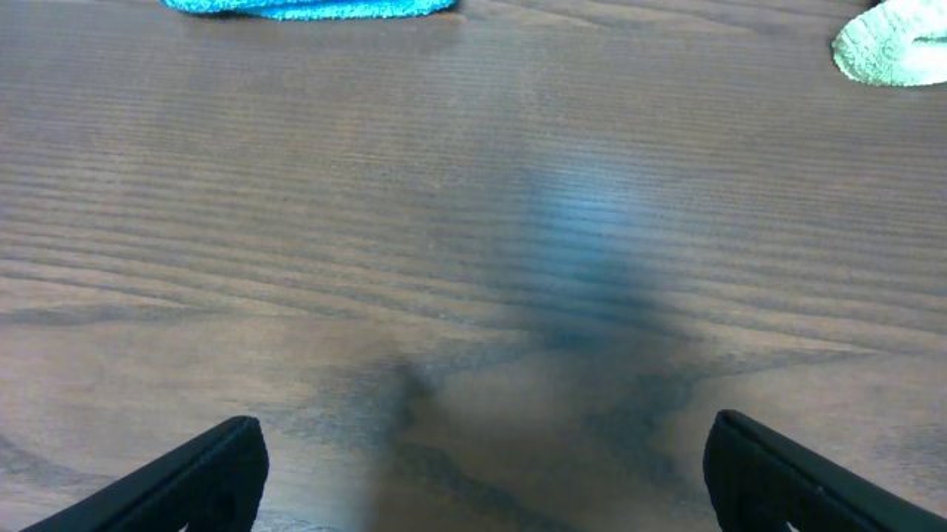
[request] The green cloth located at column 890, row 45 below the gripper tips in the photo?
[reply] no
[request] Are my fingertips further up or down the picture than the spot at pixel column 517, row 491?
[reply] up
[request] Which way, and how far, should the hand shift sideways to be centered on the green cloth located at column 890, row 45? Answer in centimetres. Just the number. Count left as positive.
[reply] -20.7
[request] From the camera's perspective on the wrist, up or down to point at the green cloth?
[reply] up
